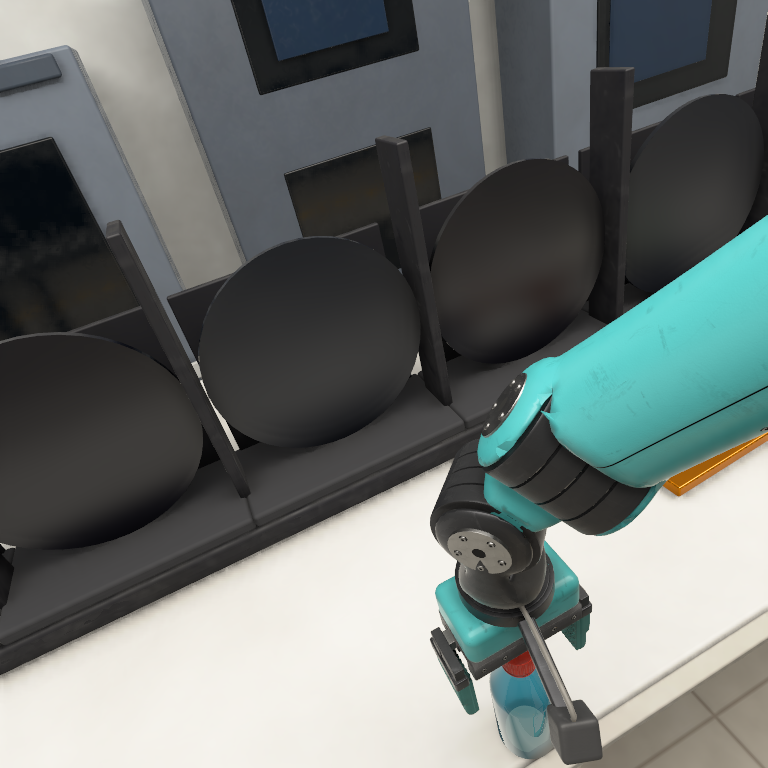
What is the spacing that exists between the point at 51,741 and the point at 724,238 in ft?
4.130

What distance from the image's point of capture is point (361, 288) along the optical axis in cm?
74.0

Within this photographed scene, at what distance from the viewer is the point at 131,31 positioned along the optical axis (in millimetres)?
1848

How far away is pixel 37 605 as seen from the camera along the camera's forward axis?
701 millimetres

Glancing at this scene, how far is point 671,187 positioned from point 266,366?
27.85 inches

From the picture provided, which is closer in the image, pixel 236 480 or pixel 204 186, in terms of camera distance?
pixel 236 480

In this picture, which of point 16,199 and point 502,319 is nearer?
point 502,319

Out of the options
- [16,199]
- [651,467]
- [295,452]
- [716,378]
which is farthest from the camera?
[16,199]

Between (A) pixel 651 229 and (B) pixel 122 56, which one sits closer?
(A) pixel 651 229

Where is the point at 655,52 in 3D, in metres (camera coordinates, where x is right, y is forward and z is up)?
(1.073, 2.134, 1.310)

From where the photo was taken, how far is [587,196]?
0.819 metres

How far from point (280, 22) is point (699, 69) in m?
1.749

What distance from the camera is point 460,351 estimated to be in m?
0.860

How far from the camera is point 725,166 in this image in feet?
2.961

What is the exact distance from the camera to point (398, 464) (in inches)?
31.77

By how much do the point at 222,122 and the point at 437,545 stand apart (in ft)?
5.315

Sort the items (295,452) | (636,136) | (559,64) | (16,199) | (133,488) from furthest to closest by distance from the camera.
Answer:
1. (559,64)
2. (16,199)
3. (636,136)
4. (295,452)
5. (133,488)

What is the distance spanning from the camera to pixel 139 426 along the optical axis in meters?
0.705

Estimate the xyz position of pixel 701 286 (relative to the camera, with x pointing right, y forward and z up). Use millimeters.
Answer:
(121, 206, 37)

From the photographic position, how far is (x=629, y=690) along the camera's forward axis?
534 mm

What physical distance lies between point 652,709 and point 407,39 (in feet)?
6.684

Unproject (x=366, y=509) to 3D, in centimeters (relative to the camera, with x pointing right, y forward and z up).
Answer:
(-2.6, 80.0, -18.6)

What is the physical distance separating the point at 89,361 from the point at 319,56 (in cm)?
157.0
